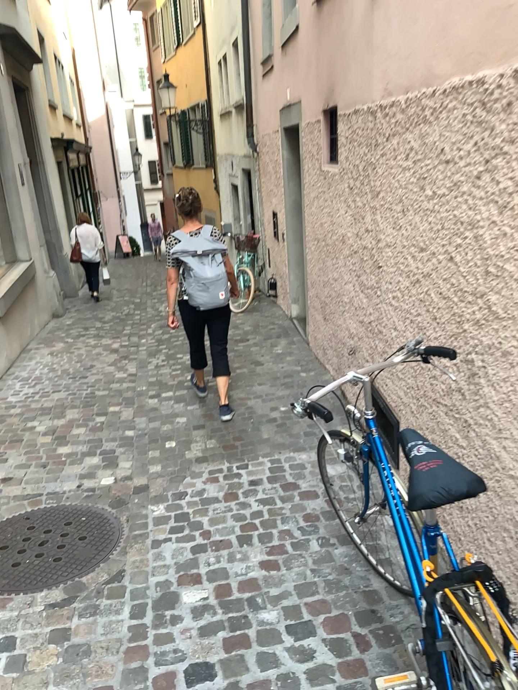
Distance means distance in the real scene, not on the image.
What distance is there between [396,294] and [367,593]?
1.31 m

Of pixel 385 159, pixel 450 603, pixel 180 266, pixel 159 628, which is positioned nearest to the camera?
pixel 450 603

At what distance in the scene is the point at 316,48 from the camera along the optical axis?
4160 mm

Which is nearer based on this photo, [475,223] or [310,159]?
[475,223]

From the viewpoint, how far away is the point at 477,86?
1698mm

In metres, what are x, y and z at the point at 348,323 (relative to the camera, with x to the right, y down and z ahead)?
(0.59, -0.09, 3.76)

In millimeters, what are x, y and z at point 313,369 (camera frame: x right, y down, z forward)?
(474, 274, 4945)

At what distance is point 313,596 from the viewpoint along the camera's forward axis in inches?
86.5

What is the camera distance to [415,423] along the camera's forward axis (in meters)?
2.64

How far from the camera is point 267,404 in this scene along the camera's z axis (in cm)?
429

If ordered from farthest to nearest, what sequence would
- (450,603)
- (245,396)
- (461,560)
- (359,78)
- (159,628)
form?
(245,396) → (359,78) → (159,628) → (461,560) → (450,603)

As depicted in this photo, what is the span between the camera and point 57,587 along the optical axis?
7.68ft

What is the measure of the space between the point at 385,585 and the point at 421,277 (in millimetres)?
1226

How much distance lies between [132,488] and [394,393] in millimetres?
1507

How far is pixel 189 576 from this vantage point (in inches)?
93.0

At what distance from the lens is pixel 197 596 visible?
2.24 metres

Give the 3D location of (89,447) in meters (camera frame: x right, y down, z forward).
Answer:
(-1.10, 0.72, 3.74)

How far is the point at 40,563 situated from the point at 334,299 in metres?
2.52

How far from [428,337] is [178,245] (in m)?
2.00

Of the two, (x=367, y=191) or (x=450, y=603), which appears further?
(x=367, y=191)

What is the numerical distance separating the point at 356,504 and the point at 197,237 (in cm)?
221

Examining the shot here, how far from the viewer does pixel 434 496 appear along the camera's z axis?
1.14m

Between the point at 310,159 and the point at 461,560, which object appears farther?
the point at 310,159
